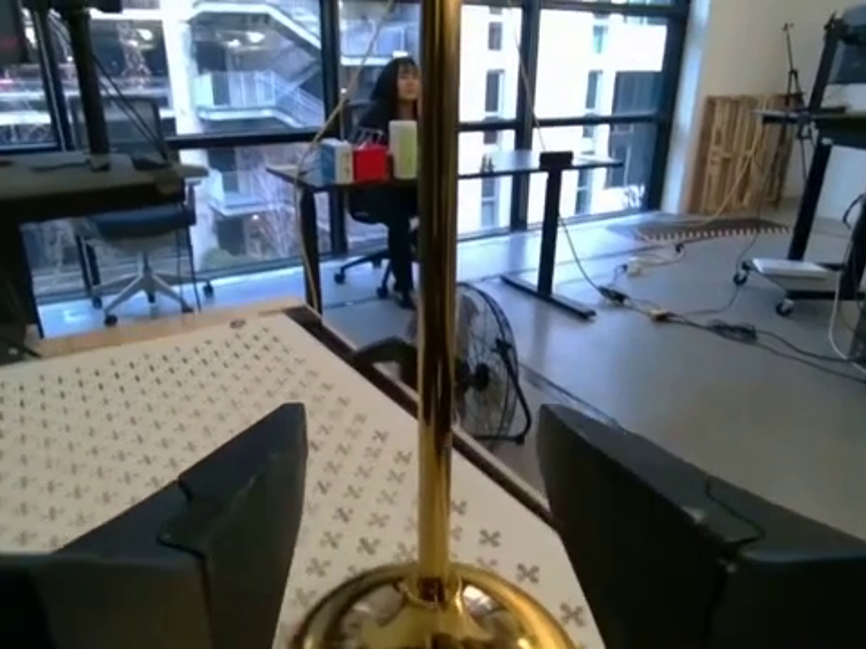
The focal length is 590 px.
Q: Tell me which is closer to the gripper: the tall brass candle stick holder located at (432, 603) or the gold stem.
A: gold stem
